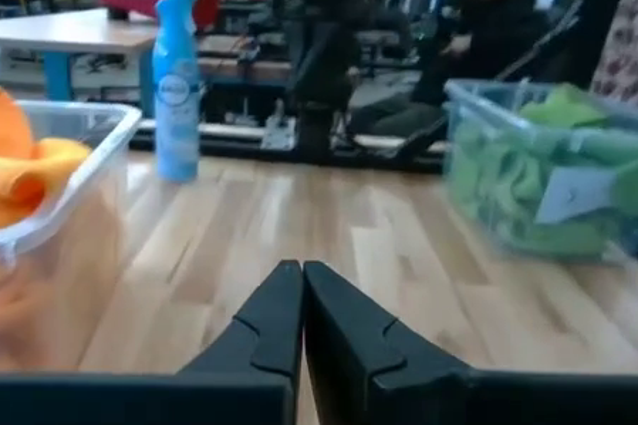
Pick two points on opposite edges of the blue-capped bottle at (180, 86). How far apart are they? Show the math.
Actual size ≈ 5.7 cm
Endpoints: (154, 87), (198, 86)
Size in the image = √((198 - 154)² + (87 - 86)²) = 44 px
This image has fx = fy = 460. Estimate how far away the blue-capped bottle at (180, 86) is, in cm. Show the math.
Distance = focal length × actual size / size in the image = 460 × 5.7 / 44 = 59.6 cm
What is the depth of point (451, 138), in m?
0.638
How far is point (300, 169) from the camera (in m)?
0.712
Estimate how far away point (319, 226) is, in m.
0.545
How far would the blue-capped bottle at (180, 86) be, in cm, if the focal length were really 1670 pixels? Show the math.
Distance = focal length × actual size / size in the image = 1670 × 5.7 / 44 = 216.3 cm
